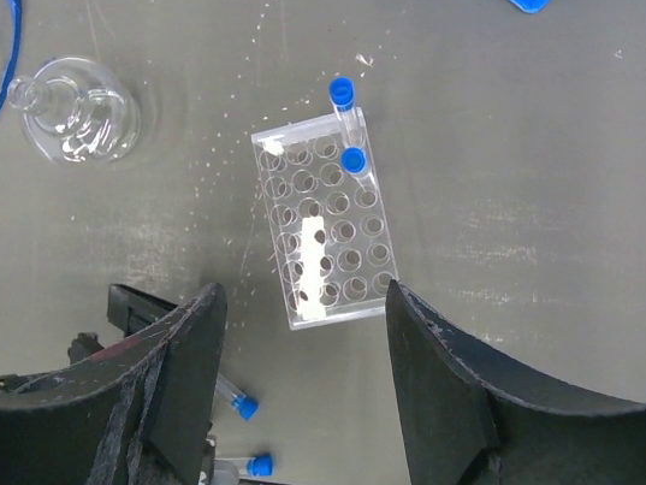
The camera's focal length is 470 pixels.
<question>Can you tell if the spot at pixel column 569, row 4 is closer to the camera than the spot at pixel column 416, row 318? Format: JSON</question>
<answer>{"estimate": false}</answer>
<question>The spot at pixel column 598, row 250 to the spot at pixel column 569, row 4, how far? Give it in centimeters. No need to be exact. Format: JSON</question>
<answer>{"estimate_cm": 17}</answer>
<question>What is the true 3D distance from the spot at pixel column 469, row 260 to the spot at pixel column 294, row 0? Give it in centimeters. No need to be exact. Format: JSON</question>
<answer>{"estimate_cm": 23}</answer>
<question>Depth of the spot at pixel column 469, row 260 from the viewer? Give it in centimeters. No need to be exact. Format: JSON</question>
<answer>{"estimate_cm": 32}</answer>
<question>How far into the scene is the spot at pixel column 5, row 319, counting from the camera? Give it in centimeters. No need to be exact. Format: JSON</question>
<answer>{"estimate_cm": 38}</answer>
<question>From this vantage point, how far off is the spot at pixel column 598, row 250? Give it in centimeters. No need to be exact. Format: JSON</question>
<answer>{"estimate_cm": 31}</answer>
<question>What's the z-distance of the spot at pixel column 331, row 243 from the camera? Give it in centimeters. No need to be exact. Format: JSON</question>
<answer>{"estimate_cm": 34}</answer>
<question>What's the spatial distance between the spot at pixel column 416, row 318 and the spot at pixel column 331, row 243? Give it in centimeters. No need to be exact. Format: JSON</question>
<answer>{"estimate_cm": 23}</answer>
